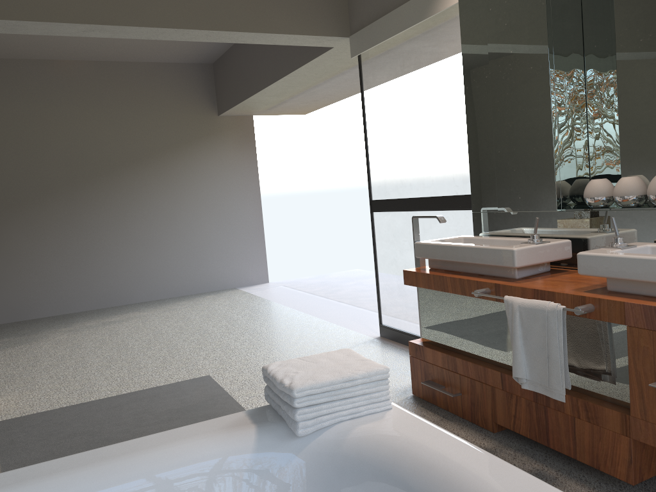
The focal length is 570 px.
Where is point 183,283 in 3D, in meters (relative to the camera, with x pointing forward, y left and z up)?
(7.42, 1.89, -0.56)

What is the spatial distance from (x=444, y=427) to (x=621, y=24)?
6.64 ft

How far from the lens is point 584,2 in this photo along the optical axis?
2707 mm

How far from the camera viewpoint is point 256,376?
376 cm

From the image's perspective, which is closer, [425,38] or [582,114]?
[582,114]

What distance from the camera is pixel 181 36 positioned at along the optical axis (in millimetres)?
3888

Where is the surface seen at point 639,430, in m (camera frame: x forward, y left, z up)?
(1.93, -1.06, -0.65)

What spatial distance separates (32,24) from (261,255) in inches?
190

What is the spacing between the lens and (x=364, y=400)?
65.3 inches

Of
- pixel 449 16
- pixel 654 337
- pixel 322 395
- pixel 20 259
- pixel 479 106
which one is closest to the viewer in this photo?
pixel 322 395

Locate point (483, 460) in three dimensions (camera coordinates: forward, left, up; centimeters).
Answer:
(133, -36, -52)

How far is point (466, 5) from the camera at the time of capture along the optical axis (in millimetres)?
3111

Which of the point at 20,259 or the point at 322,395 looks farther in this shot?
the point at 20,259

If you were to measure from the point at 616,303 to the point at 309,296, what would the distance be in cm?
482

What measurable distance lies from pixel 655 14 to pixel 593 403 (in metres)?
1.64

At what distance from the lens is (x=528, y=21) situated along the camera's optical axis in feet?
8.93

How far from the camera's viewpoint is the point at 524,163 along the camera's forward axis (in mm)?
2845

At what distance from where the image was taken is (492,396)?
259cm

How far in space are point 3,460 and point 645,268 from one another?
9.69 ft

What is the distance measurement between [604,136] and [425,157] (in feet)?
11.5

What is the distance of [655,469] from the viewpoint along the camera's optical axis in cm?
203

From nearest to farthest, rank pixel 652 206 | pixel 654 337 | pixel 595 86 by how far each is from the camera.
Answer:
1. pixel 654 337
2. pixel 652 206
3. pixel 595 86

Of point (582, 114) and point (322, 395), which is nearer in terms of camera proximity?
point (322, 395)
